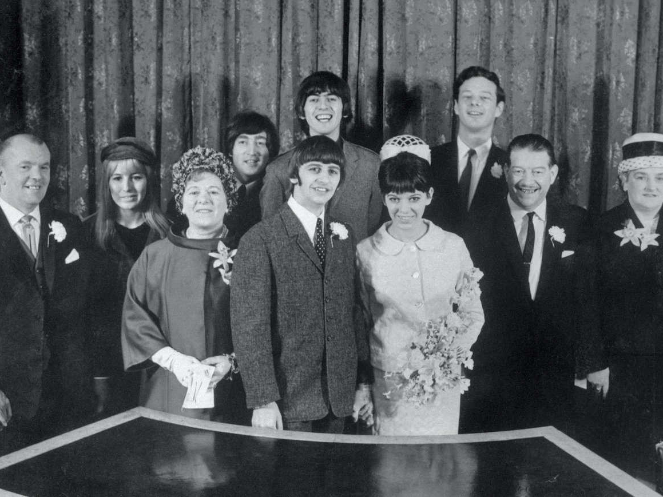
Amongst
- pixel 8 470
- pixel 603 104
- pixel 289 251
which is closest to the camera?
pixel 8 470

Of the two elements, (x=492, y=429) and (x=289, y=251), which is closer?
(x=289, y=251)

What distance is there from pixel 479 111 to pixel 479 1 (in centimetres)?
47

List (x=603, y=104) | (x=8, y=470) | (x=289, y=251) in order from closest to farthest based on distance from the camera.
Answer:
(x=8, y=470) < (x=289, y=251) < (x=603, y=104)

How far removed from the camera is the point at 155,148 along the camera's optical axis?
310cm

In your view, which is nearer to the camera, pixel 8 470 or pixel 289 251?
pixel 8 470

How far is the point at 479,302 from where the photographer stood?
2.83m

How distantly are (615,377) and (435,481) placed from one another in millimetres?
1571

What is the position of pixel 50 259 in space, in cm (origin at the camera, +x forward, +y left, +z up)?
(297, 118, -5)

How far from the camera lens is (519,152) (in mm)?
2909

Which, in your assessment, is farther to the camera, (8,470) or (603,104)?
(603,104)

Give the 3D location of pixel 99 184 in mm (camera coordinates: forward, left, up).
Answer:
(3050, 996, 276)

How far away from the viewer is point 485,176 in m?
2.96

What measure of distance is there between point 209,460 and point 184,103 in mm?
1751

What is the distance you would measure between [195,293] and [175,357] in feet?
0.88

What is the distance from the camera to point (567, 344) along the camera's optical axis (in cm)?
295

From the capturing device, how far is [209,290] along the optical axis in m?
2.81

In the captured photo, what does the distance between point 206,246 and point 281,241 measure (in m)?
0.45

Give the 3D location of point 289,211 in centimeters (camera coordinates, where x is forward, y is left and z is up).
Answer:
(258, 15, 14)

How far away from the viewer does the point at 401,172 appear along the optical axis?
2.81 m

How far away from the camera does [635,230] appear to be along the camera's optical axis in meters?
2.91

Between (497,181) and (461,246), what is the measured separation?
0.33 metres

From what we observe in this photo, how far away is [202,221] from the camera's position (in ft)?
9.31
